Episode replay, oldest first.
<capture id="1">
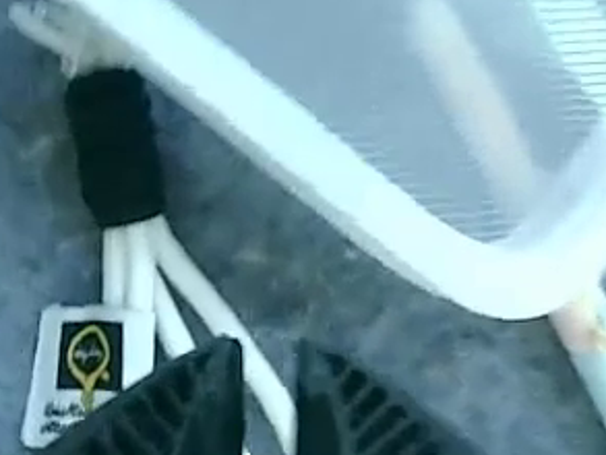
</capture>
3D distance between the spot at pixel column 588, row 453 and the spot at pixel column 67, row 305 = 0.110 m
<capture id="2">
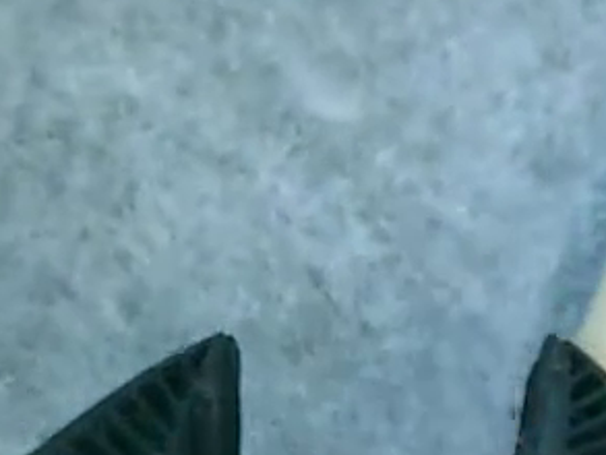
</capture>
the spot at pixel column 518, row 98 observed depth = 0.129 m
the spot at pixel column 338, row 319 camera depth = 0.144 m
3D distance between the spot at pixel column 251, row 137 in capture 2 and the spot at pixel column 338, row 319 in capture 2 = 0.031 m
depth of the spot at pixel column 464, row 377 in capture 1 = 0.193 m
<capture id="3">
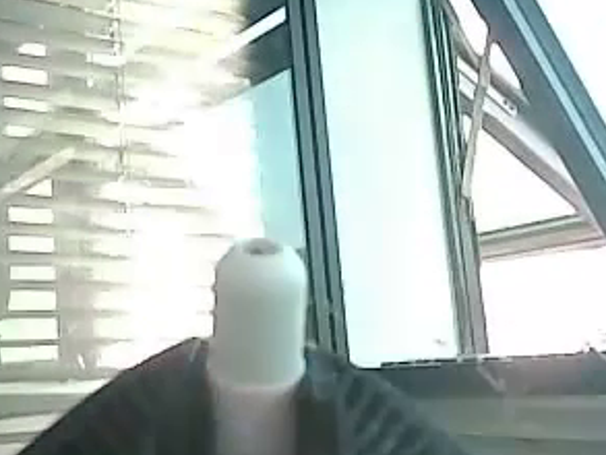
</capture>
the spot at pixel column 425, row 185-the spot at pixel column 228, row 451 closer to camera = The spot at pixel column 228, row 451
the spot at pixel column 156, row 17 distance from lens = 0.832 m
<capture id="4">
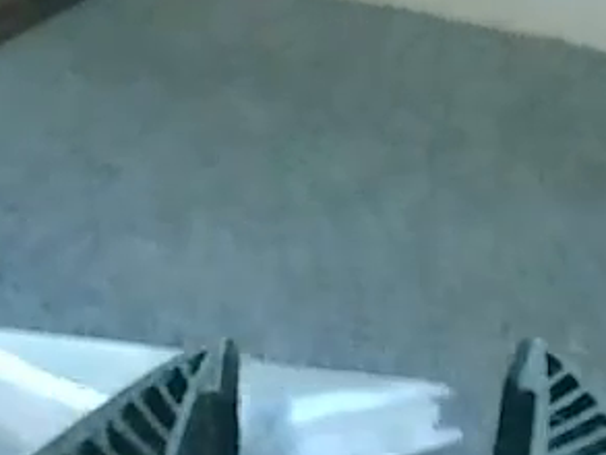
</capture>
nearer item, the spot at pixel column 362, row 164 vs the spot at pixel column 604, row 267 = The spot at pixel column 604, row 267
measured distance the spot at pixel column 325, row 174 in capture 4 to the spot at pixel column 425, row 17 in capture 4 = 0.170 m
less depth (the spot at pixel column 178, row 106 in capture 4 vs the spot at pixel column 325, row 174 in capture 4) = The spot at pixel column 325, row 174 in capture 4
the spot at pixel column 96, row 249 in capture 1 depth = 0.193 m
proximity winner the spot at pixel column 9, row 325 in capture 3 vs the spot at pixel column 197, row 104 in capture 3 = The spot at pixel column 9, row 325 in capture 3
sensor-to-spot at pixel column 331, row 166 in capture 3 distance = 0.897 m
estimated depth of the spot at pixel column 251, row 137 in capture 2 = 0.140 m
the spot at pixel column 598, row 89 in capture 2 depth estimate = 0.127 m
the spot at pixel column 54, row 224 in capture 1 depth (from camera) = 0.193 m
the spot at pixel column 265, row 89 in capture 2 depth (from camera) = 0.137 m
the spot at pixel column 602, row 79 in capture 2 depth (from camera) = 0.126 m
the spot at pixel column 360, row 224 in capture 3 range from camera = 0.906 m
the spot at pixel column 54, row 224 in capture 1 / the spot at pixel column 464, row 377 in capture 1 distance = 0.090 m
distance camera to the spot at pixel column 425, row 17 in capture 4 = 0.583 m
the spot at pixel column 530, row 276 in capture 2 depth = 0.136 m
